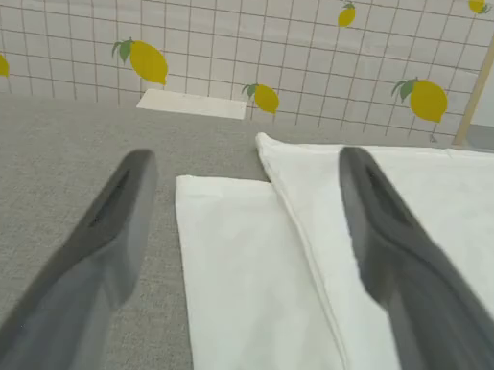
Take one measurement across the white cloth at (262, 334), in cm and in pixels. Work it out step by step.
Physical span ≈ 8.0 cm
Endpoints: (191, 342), (329, 328)
Span in the image = √((329 − 191)² + (342 − 328)²) = 139 px
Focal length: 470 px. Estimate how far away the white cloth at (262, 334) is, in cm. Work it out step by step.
Distance = focal length × physical span / span in the image = 470 × 8.0 / 139 = 27.1 cm
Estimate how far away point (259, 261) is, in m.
0.316
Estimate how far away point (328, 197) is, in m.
0.377
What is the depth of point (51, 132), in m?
0.448
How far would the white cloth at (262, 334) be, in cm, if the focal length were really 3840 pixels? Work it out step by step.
Distance = focal length × physical span / span in the image = 3840 × 8.0 / 139 = 221.0 cm
